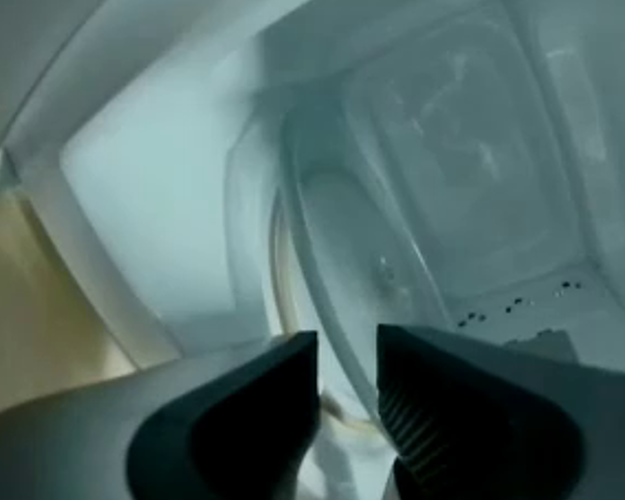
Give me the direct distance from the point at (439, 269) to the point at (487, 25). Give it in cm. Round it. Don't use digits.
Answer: Twenty-five centimetres.
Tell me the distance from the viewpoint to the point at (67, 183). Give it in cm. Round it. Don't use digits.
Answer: Eight centimetres.
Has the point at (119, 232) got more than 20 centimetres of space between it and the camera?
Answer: No.
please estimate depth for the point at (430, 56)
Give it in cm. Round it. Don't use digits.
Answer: Twenty-four centimetres.
